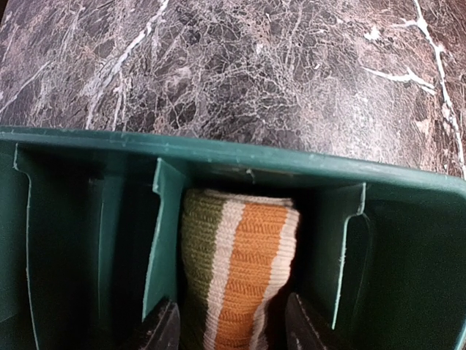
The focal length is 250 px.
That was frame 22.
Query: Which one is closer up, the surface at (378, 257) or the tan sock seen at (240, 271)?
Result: tan sock seen at (240, 271)
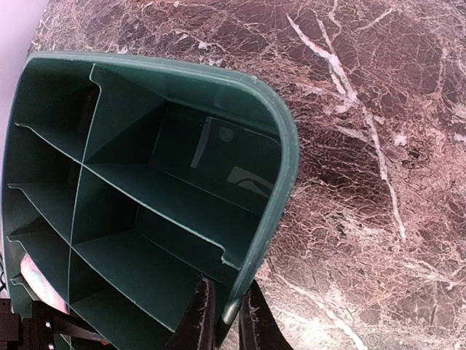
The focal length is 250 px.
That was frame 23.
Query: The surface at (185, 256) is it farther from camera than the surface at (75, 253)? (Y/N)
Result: Y
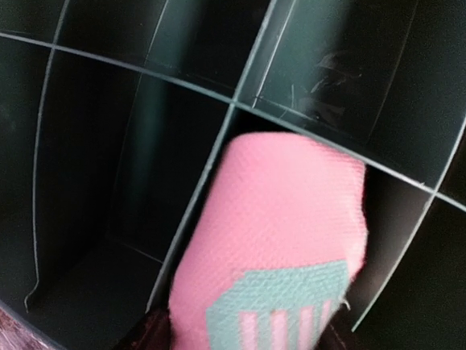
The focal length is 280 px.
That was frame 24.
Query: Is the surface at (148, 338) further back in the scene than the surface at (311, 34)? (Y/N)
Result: N
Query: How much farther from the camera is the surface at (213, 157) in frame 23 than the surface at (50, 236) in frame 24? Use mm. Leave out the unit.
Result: 67
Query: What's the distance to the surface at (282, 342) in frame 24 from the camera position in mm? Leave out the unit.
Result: 65
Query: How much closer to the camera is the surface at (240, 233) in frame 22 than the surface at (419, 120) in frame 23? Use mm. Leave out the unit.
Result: 38
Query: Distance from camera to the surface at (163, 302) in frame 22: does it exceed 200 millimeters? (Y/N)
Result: N
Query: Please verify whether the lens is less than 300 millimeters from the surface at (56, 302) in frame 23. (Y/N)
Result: Y
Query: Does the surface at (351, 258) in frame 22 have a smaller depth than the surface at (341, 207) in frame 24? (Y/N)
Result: N
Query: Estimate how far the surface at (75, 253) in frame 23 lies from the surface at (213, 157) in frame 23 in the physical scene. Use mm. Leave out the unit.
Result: 120
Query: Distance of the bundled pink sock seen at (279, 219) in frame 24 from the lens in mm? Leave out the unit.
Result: 69
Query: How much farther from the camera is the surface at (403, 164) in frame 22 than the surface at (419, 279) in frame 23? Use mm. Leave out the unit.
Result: 26
